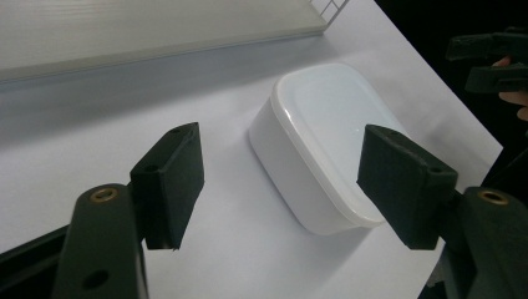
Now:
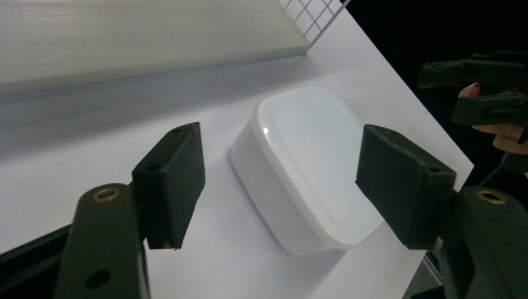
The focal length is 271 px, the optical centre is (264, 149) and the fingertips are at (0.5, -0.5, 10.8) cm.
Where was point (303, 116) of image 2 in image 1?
[323, 94]
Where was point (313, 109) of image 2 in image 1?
[333, 86]
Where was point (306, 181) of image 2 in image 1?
[330, 159]
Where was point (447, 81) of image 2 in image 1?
[475, 54]
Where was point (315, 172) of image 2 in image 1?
[338, 151]
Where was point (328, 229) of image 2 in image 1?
[352, 207]
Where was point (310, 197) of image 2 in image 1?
[334, 175]
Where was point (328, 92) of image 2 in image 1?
[347, 69]
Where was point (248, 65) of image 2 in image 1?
[264, 47]
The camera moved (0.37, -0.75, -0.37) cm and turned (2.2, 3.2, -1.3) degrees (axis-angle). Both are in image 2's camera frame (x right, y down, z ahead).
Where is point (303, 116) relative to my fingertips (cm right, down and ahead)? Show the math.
Match in image 1: (323, 94)
Lens distortion: small
Without the rotation = (323, 94) rotated by (-2.2, -3.2, 1.3) degrees = (308, 106)
Shift in y = 106 - 116 = -10 px
Pixels from centre = 106 - 149 = -43 px
Depth = (focal length × move down - pixels from centre × move ahead) / shift = (271 × (-0.75) - (-43) × (-0.37)) / (-10) = (-203.25 - 15.91) / (-10) = -219.16 / (-10) = 21.9 cm
Right of the camera = (x - centre x) × depth / focal length = (303 - 264) × 21.9 / 271 = 3.2 cm
Down from the camera = (y - centre y) × depth / focal length = (116 - 149) × 21.9 / 271 = -2.7 cm
Offset = (right, down, depth) - fingertips = (3.2, -2.7, 21.9) - (0.5, -0.5, 10.8) = (2.7, -2.2, 11.1) cm
Would closing now pinch that exact spot? no
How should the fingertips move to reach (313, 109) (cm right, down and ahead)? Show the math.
Match in image 1: (333, 86)
Lens distortion: small
Without the rotation = (333, 86) rotated by (-2.2, -3.2, 1.3) degrees = (318, 99)
Shift in y = 99 - 109 = -10 px
Pixels from centre = 99 - 149 = -50 px
Depth = (focal length × move down - pixels from centre × move ahead) / shift = (271 × (-0.75) - (-50) × (-0.37)) / (-10) = (-203.25 - 18.5) / (-10) = -221.75 / (-10) = 22.2 cm
Right of the camera = (x - centre x) × depth / focal length = (313 - 264) × 22.2 / 271 = 4.0 cm
Down from the camera = (y - centre y) × depth / focal length = (109 - 149) × 22.2 / 271 = -3.3 cm
Offset = (right, down, depth) - fingertips = (4.0, -3.3, 22.2) - (0.5, -0.5, 10.8) = (3.5, -2.8, 11.4) cm
Would closing now pinch that exact spot? no
